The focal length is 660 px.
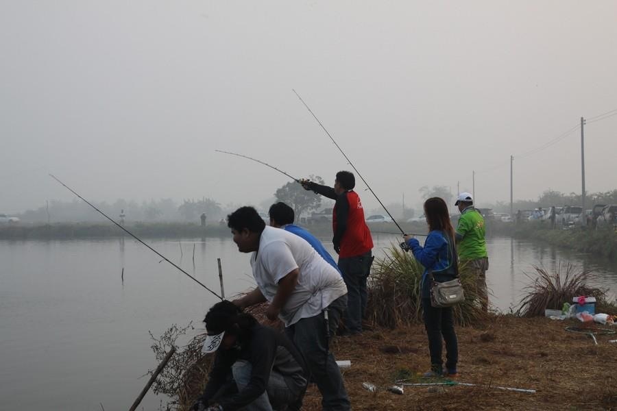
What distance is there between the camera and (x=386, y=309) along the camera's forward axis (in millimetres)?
8477

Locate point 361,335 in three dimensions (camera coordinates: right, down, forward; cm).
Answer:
(62, 154, 777)

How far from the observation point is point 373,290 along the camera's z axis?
8.75 metres

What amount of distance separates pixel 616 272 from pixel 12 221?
6613 cm

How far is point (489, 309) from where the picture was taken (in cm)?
966

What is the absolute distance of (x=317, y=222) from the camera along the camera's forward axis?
48.2 m

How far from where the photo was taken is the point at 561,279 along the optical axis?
11.2 metres

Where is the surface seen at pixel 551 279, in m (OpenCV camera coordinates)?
(3.84, 1.16, 10.44)

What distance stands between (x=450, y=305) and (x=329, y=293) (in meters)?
1.57

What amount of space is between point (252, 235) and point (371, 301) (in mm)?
4770

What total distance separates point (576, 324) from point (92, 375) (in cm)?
667

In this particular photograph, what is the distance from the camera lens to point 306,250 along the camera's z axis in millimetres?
4219

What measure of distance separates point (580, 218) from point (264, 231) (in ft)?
133

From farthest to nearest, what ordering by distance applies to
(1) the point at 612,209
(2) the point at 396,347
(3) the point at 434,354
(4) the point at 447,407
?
(1) the point at 612,209 > (2) the point at 396,347 > (3) the point at 434,354 > (4) the point at 447,407

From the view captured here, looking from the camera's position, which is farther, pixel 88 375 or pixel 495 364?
pixel 88 375

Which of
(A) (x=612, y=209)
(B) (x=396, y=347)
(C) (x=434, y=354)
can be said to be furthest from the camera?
(A) (x=612, y=209)

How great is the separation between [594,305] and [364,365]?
4.18m

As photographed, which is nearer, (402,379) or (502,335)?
(402,379)

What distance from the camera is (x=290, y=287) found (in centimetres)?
404

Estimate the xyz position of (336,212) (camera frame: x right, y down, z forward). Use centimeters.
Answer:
(30, 7, 723)

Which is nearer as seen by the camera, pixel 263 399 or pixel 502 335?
pixel 263 399

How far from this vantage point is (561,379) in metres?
5.52

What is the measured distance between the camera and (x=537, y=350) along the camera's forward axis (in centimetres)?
686
